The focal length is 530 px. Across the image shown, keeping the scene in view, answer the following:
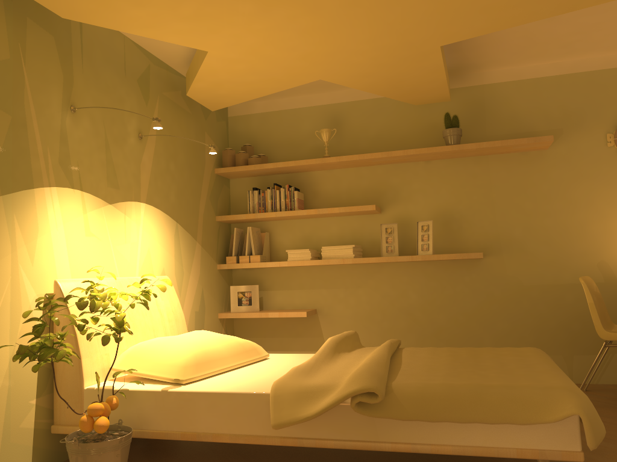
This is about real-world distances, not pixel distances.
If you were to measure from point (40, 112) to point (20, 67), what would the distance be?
8.8 inches

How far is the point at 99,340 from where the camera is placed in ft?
8.71

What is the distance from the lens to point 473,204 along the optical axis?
416cm

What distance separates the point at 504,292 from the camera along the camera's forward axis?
13.3ft

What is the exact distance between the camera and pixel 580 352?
388cm

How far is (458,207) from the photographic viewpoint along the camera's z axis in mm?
4186

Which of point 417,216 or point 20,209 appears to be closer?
point 20,209

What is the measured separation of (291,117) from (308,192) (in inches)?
26.5

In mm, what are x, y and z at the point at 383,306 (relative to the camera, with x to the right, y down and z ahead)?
(603, 608, 4298)

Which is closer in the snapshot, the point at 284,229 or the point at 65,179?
the point at 65,179

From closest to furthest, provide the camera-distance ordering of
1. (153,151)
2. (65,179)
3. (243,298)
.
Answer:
(65,179) < (153,151) < (243,298)

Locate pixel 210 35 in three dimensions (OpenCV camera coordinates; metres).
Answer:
(-0.52, -1.04, 2.84)

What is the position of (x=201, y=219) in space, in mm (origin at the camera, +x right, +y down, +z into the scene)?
(-836, -87, 4178)

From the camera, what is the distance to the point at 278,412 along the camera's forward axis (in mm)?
2134

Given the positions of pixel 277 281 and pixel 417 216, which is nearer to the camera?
pixel 417 216

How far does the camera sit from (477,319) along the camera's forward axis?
4.10 m

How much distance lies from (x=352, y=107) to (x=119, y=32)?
195 cm

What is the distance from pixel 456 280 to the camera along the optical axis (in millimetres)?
4155

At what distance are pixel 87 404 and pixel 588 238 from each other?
3.48 meters

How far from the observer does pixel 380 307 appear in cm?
430

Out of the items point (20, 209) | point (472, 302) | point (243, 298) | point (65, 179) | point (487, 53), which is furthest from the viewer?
point (243, 298)

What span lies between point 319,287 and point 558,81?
245 centimetres

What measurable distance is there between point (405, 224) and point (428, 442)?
2.43m
